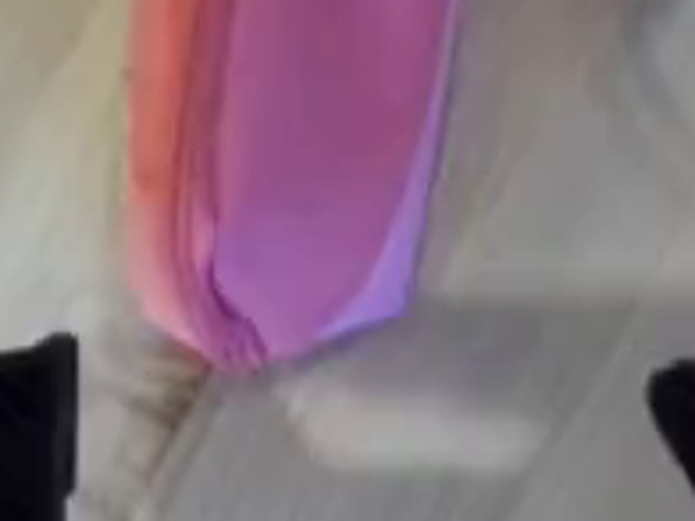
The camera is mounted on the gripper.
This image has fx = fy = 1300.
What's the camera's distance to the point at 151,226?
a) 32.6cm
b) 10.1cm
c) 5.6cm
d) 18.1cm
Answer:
a) 32.6cm
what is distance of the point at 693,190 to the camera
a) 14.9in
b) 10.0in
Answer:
a) 14.9in
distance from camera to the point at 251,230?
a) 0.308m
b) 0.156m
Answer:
a) 0.308m
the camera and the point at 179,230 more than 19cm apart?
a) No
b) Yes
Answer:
b) Yes
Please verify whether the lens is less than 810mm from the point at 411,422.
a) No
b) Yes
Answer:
b) Yes
